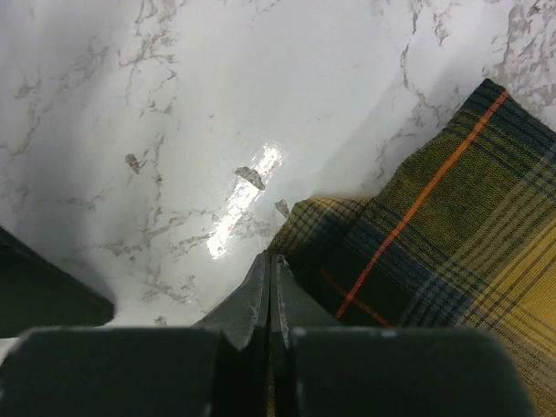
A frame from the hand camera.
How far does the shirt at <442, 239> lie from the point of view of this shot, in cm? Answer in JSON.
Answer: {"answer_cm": 13}
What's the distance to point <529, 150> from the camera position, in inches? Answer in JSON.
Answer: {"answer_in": 5}
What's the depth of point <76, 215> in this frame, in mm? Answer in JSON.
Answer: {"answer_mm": 189}
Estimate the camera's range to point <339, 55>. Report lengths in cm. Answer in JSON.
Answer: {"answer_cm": 15}
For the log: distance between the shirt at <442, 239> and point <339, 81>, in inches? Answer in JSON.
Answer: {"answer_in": 3}
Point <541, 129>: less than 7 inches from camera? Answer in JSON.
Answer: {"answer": true}
